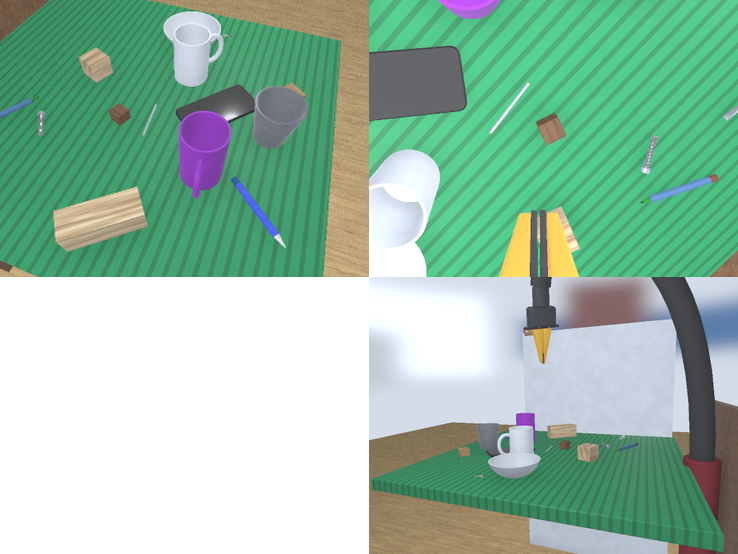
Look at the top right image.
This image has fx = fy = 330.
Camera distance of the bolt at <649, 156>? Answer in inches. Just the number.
17.7
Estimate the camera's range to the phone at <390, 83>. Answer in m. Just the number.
0.360
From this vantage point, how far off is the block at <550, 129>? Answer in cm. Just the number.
39.3
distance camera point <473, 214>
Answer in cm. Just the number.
43.2
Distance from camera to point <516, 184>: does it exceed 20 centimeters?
Yep.
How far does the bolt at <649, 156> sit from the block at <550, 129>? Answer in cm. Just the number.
14.8
